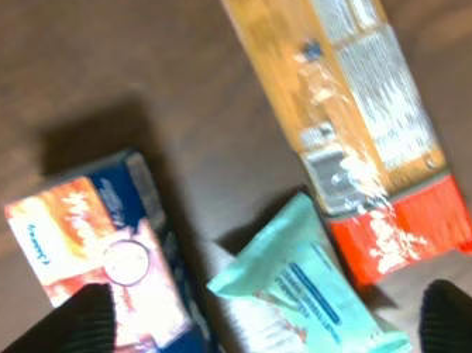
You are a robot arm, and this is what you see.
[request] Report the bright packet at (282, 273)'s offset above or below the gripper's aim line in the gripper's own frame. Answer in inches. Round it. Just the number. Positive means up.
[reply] -5
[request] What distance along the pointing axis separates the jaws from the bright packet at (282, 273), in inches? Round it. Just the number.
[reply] 6
